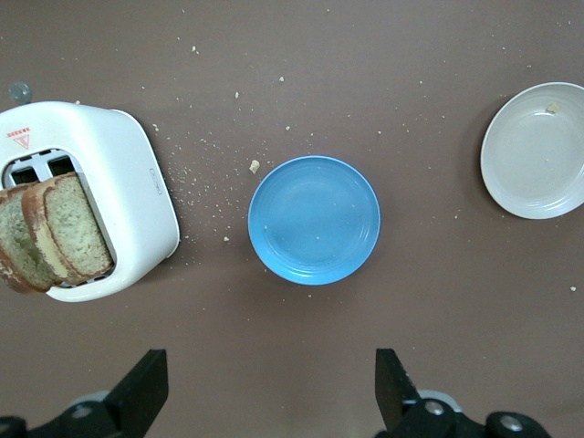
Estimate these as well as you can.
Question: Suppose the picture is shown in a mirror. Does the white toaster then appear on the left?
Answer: no

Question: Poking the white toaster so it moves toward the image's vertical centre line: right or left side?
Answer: left

